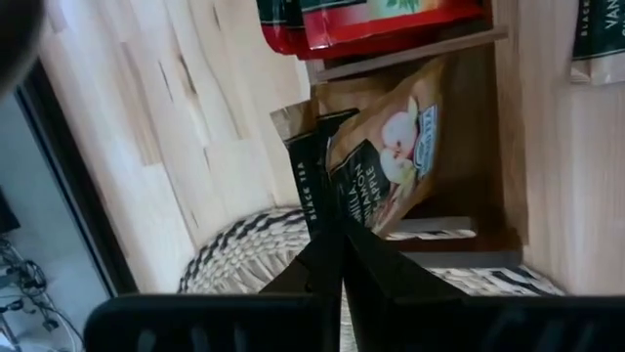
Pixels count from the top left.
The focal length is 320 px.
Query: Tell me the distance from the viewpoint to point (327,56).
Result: Point (327,56) is at a depth of 11.5 centimetres.
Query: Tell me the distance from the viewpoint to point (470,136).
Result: Point (470,136) is at a depth of 16.0 centimetres.
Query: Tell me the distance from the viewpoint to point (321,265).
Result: Point (321,265) is at a depth of 7.1 centimetres.
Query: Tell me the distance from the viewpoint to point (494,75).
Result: Point (494,75) is at a depth of 11.4 centimetres.
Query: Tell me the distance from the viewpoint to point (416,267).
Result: Point (416,267) is at a depth of 7.1 centimetres.
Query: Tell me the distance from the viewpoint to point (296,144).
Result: Point (296,144) is at a depth of 11.7 centimetres.
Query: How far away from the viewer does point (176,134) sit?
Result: The z-distance from the camera to point (176,134) is 23.6 centimetres.
